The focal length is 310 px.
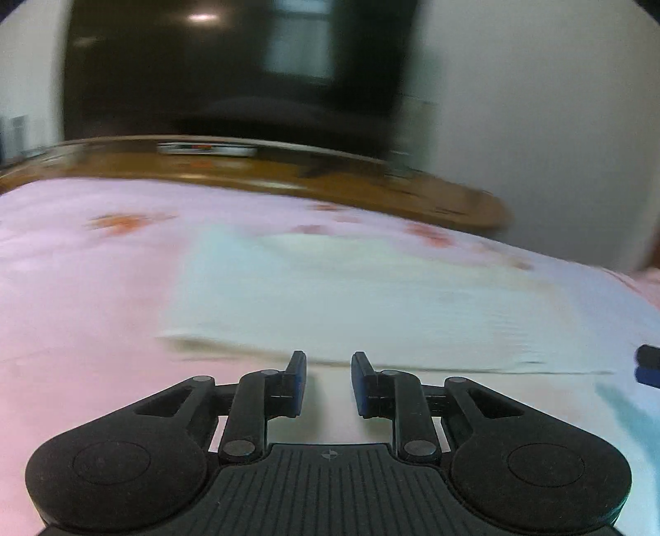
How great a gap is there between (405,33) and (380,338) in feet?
2.619

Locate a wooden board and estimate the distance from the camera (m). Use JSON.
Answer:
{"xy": [288, 173], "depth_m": 0.773}

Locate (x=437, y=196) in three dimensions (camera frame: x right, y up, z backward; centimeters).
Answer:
(32.6, 26.8, -86.1)

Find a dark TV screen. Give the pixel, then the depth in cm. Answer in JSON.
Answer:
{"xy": [231, 66], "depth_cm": 64.6}

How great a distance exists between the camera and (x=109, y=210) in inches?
12.44

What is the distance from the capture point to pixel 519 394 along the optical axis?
202 mm

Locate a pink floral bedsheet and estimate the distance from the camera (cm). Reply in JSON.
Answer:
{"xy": [83, 256], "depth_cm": 23.8}

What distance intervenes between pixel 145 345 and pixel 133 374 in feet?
0.085

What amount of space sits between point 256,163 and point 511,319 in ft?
2.511

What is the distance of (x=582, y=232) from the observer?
1.100 meters

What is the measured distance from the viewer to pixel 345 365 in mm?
204

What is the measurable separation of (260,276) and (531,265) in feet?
1.344

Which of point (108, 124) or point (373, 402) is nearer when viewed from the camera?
point (373, 402)

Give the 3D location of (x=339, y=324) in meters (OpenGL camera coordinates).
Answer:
(0.008, -0.030, -0.235)

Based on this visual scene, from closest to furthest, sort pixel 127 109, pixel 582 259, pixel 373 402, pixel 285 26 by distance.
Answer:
1. pixel 373 402
2. pixel 285 26
3. pixel 127 109
4. pixel 582 259

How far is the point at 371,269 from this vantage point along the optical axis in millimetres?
308

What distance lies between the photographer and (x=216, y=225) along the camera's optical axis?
0.329 metres

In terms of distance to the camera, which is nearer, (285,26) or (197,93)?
(285,26)

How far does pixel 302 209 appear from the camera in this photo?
405mm

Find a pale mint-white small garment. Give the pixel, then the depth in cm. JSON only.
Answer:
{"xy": [351, 300], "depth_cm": 26.1}

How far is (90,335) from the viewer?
17.3cm
